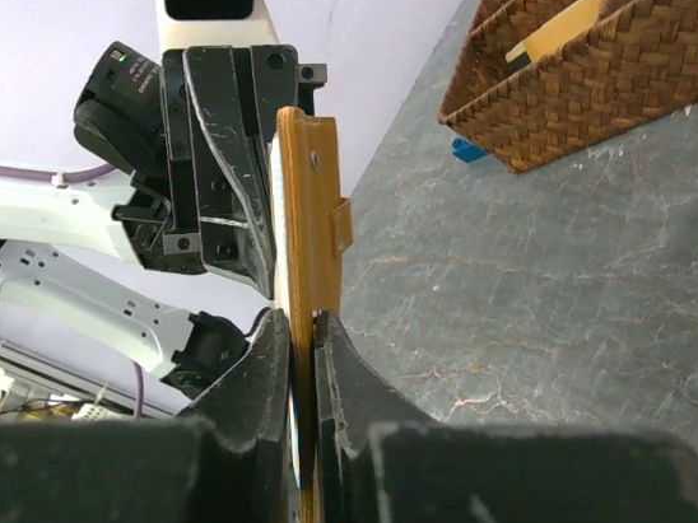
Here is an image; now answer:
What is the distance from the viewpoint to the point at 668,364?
260 mm

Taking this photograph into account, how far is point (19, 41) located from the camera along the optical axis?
72.1 cm

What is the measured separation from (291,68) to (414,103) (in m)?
0.534

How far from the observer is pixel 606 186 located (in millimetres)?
350

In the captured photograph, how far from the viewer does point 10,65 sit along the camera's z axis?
0.726 metres

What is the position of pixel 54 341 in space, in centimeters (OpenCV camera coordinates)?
(-46.7, 12.7, 83.9)

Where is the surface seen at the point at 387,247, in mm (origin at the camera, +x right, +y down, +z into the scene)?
(41, -15, 604)

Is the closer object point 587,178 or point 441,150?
point 587,178

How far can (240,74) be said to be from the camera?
0.242 m

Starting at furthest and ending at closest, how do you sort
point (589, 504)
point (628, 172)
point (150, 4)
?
point (150, 4) → point (628, 172) → point (589, 504)

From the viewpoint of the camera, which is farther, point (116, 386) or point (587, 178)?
point (116, 386)

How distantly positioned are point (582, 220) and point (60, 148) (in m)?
0.713

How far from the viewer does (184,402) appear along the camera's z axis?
3.040 feet

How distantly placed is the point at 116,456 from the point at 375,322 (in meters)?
0.514

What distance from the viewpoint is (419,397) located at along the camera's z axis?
0.420 meters

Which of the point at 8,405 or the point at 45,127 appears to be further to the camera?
the point at 8,405

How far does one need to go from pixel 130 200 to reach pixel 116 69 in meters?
0.100

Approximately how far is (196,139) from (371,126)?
0.657 m

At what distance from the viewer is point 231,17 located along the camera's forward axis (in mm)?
259

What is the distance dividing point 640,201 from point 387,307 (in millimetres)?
262

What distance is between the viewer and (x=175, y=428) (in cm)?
3.3

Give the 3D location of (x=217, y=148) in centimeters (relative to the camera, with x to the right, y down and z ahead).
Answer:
(-5.5, -4.7, 22.4)

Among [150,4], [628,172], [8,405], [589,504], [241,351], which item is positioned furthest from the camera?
[8,405]
